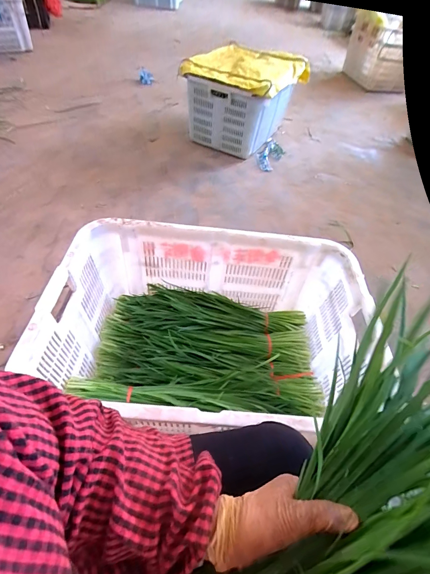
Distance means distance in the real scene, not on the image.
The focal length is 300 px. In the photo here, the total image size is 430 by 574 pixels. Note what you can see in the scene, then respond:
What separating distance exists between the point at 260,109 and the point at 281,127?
1.443 ft

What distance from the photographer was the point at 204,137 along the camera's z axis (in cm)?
159.7

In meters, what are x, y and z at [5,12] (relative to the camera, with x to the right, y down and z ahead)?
(-0.982, -1.288, 1.418)

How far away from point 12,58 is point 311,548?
235.3cm

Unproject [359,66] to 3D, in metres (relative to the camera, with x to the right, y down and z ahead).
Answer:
(0.990, -1.516, 2.074)

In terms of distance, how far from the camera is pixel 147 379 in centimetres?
72.8

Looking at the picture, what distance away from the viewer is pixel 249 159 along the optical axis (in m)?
1.582

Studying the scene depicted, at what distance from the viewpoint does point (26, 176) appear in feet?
4.163

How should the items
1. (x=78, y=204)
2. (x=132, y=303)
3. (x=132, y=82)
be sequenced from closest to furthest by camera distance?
(x=132, y=303) → (x=78, y=204) → (x=132, y=82)

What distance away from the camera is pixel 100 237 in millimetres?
760

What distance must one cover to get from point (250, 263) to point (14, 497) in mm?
697

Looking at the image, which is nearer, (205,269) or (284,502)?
(284,502)

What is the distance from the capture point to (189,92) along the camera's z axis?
4.954 ft

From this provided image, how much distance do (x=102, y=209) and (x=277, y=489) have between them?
122.6cm

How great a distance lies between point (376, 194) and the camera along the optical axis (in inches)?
56.46

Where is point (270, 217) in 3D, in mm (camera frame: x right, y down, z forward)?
(257, -318, 1388)

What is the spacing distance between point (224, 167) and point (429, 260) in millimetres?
998

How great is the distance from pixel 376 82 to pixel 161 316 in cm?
239.6

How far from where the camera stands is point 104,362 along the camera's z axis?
0.773 metres

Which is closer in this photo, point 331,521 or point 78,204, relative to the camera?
point 331,521

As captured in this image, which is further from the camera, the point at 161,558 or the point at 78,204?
the point at 78,204

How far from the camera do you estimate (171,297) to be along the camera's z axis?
2.848ft

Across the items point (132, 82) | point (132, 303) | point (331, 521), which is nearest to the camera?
point (331, 521)
